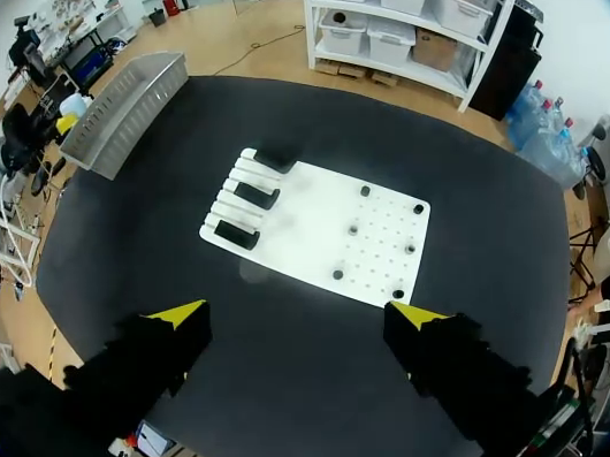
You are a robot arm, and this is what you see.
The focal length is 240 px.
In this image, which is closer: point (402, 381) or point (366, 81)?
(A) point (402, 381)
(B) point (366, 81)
A

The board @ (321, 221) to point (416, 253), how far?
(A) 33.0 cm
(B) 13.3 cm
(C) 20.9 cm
B

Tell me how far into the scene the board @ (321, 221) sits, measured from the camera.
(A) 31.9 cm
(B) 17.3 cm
A

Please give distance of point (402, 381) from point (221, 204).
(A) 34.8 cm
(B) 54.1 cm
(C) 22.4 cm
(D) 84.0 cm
A

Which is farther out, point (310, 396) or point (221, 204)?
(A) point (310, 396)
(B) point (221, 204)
B

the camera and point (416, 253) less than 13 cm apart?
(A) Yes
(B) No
B

